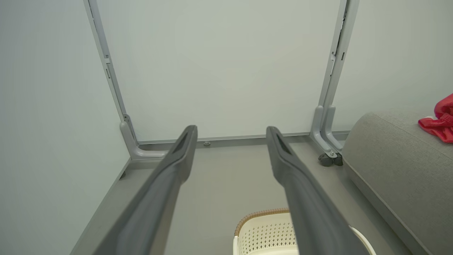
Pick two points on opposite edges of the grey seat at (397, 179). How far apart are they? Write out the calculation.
Physical size: about 38.0 cm
Edges: (397, 110), (397, 235)
Size in pixels = 235 - 110 = 125 px
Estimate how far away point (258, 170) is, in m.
0.797
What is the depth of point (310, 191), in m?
0.068
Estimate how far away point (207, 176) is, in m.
0.768
